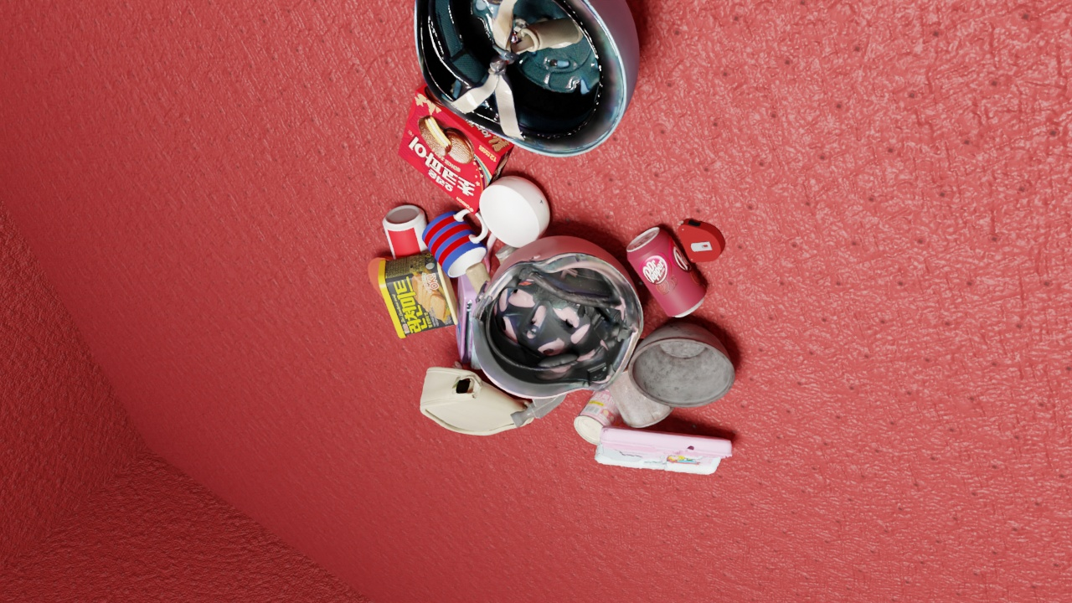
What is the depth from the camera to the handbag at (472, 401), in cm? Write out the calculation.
Edge pixels: (422, 388), (517, 426)
True size across the view ≈ 18.8 cm
Apparent size = sqrt((517 - 422)^2 + (426 - 388)^2) = 102 px
Focal length ≈ 770 px
Distance from the camera = focal length * true size / apparent size = 770 * 18.8 / 102 = 141.9 cm
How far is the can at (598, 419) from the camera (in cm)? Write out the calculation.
Edge pixels: (611, 396), (582, 438)
True size across the view ≈ 8.6 cm
Apparent size = sqrt((611 - 582)^2 + (438 - 396)^2) = 51 px
Distance from the camera = focal length * true size / apparent size = 770 * 8.6 / 51 = 129.8 cm
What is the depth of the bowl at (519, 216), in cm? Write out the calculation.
Edge pixels: (515, 175), (515, 247)
True size across the view ≈ 10.4 cm
Apparent size = 247 - 175 = 72 px
Distance from the camera = focal length * true size / apparent size = 770 * 10.4 / 72 = 111.2 cm
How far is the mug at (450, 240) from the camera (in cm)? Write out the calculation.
Edge pixels: (435, 217), (470, 267)
True size across the view ≈ 9.4 cm
Apparent size = sqrt((470 - 435)^2 + (267 - 217)^2) = 61 px
Distance from the camera = focal length * true size / apparent size = 770 * 9.4 / 61 = 118.7 cm
